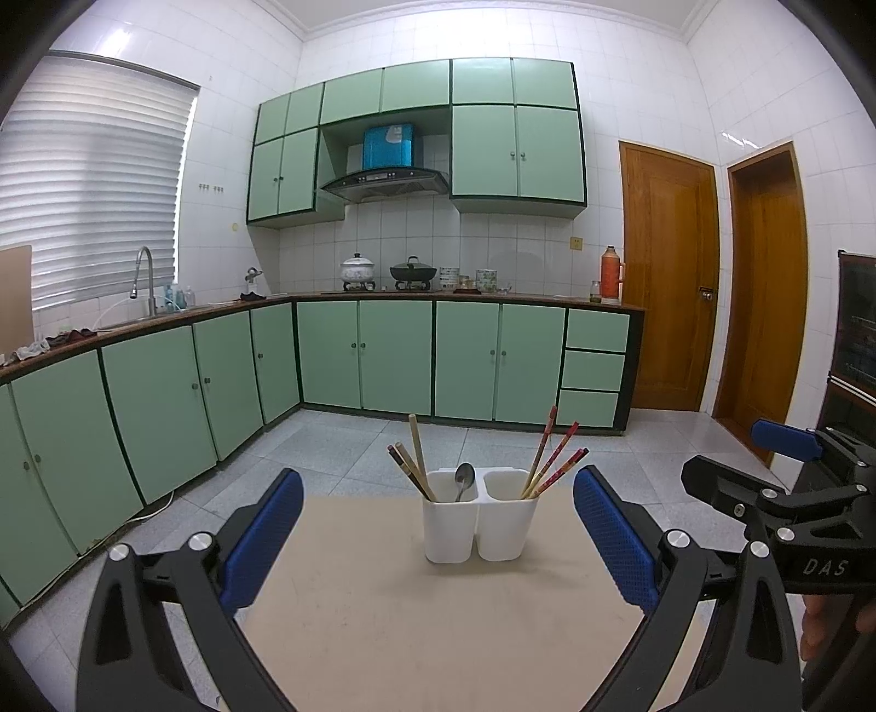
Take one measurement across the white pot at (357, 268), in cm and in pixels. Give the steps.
Physical span ≈ 22.4 cm
Opposite edges: (340, 267), (374, 267)
Span in the image = 374 − 340 = 34 px
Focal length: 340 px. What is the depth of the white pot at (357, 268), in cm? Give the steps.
Depth = focal length × physical span ÷ span in the image = 340 × 22.4 ÷ 34 = 224.0 cm
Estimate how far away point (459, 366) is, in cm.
191.1
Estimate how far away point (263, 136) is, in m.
1.81
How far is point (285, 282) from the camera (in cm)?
256.7
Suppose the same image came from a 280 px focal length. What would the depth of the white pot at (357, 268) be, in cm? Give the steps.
Depth = focal length × physical span ÷ span in the image = 280 × 22.4 ÷ 34 = 184.5 cm
